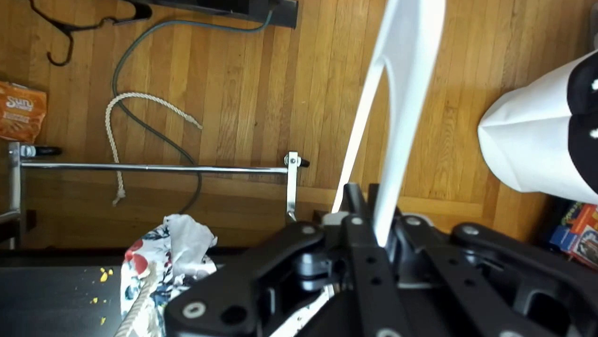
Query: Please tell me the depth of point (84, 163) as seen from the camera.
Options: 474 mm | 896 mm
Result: 896 mm
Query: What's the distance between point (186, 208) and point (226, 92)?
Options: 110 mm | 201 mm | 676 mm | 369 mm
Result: 369 mm
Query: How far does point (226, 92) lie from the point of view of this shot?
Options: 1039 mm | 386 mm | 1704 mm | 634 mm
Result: 1039 mm
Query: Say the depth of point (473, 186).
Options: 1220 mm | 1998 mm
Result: 1220 mm
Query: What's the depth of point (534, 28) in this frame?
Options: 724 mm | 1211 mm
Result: 1211 mm
